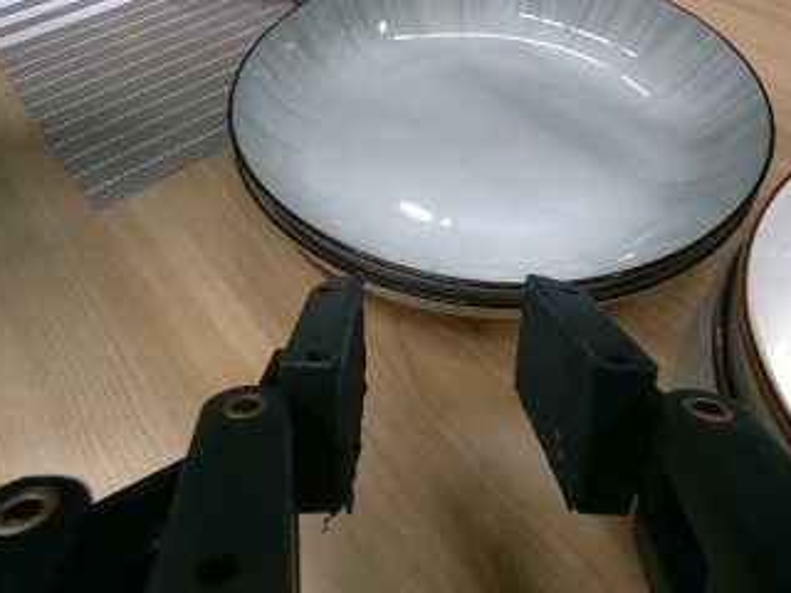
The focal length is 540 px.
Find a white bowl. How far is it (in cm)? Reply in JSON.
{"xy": [488, 142], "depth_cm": 20.9}
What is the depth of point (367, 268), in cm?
14.1
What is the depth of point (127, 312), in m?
0.180
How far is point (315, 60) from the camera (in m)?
0.219
